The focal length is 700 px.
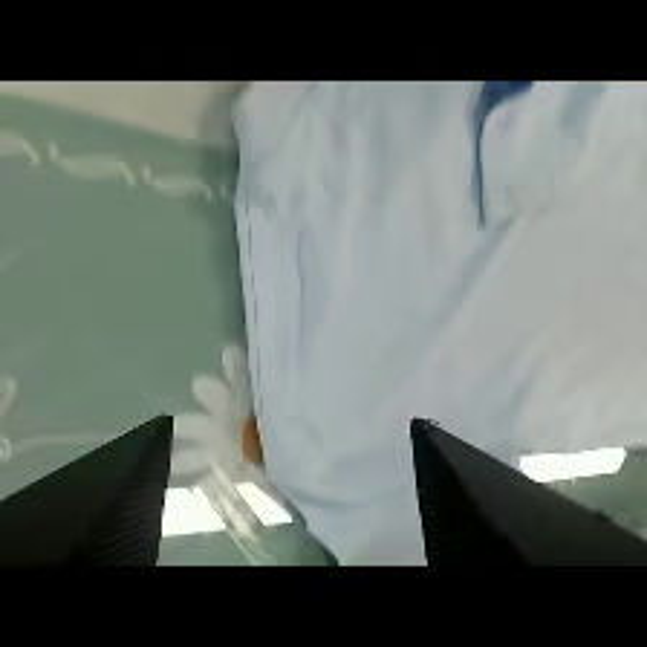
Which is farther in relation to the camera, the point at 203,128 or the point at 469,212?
the point at 469,212

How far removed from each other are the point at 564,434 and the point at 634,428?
4.34 inches

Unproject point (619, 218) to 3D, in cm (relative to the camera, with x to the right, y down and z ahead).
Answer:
(21.7, -8.0, 47.4)

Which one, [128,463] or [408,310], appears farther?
[408,310]

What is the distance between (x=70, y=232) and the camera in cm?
25.1

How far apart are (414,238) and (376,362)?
0.068 m

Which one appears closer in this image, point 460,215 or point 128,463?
point 128,463

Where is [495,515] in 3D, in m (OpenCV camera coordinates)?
(0.023, 0.022, 0.084)

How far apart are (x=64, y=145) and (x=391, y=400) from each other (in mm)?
220

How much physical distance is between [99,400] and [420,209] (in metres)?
0.186

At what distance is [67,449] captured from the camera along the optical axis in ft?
0.900

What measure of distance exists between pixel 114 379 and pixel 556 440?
35.6 centimetres

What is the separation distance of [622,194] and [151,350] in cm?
34.7

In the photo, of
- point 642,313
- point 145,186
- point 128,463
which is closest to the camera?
point 128,463

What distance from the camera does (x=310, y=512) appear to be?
37.2cm

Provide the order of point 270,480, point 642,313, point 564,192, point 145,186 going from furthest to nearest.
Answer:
point 642,313
point 564,192
point 270,480
point 145,186

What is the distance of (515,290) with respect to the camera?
1.395 feet

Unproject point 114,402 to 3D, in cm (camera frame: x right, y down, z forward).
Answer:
(-7.6, 2.8, 28.1)

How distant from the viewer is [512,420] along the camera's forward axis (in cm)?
46.5

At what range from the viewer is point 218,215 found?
28.7 cm

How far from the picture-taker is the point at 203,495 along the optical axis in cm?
32.3

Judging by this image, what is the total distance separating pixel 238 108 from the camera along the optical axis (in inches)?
11.06

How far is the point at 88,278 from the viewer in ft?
0.851
